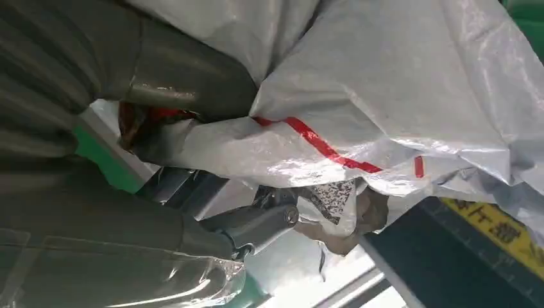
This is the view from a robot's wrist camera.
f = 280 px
point (276,286) distance from viewpoint (millimetres):
530
greater camera distance (point (102,121), point (305,263)):
point (305,263)
depth reading for point (444,241) (millimetres):
200
point (379,244) distance to camera (millimetres):
218
spatial distance point (110,110) to point (276,286) (millimetres):
450
point (509,260) range from camera (millimetres):
177
